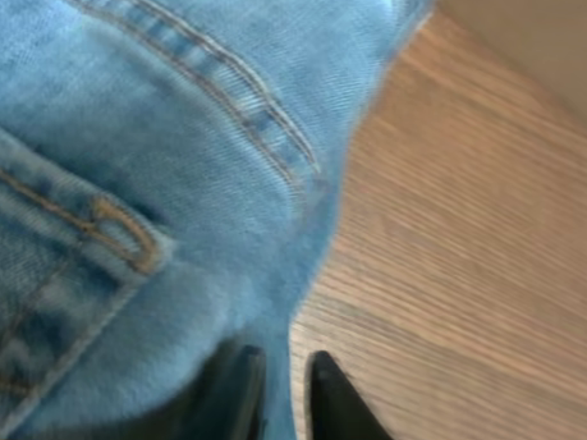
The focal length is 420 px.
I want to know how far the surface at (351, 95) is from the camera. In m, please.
0.176 m
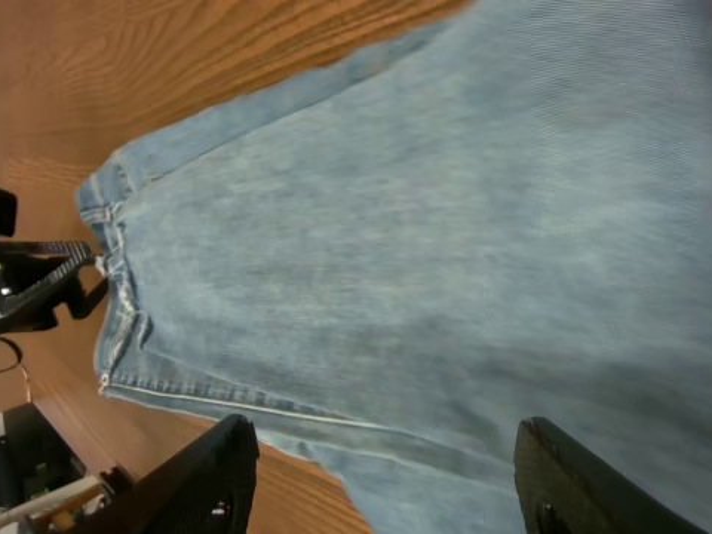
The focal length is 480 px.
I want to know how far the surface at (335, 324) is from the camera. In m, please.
0.287 m
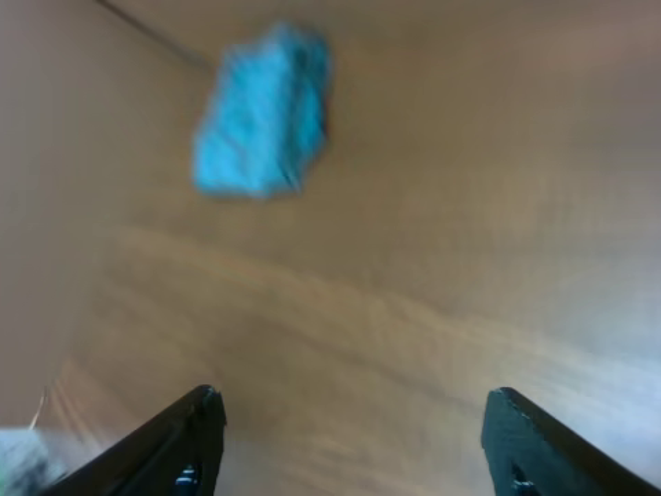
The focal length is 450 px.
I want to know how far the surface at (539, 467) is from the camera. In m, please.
0.068 m
